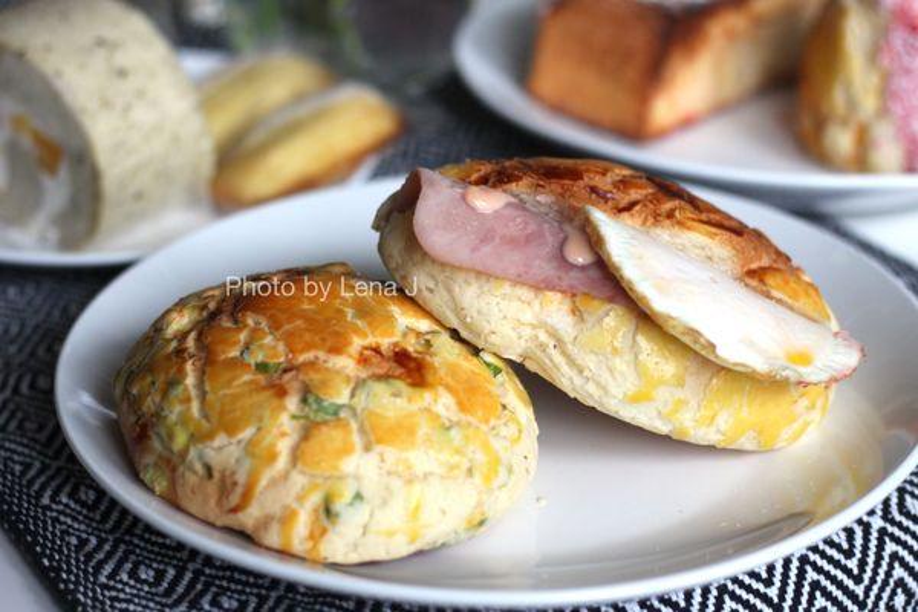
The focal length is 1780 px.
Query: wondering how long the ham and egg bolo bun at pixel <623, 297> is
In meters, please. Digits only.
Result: 0.104
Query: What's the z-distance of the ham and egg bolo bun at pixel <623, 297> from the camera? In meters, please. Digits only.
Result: 0.381
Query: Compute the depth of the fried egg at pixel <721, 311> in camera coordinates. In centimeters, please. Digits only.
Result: 37.3
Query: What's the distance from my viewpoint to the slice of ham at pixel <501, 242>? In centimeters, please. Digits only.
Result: 38.4
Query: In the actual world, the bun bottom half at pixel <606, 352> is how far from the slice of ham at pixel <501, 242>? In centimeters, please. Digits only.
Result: 3.3
